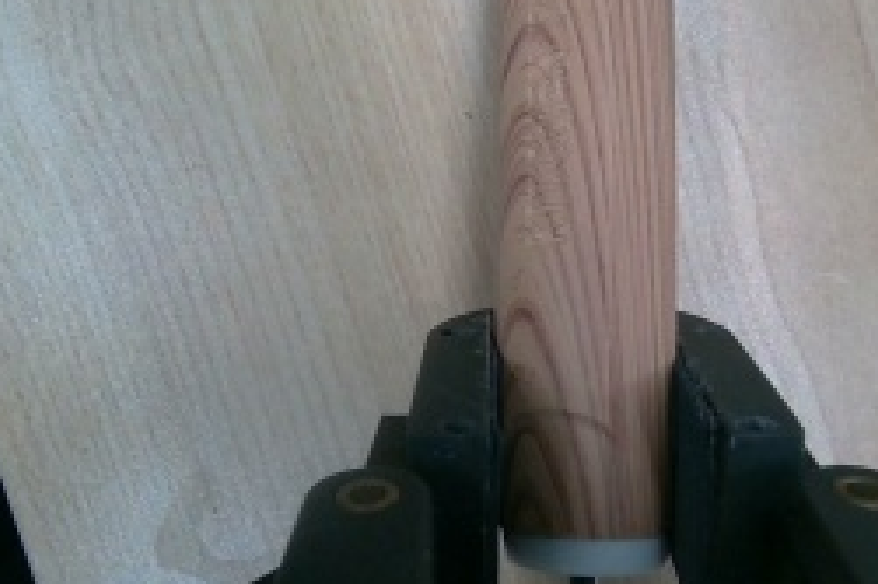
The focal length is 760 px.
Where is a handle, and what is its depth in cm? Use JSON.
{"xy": [585, 298], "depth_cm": 8.2}
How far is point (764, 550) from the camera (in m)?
0.075
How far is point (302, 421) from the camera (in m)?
0.109
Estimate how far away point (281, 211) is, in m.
0.108
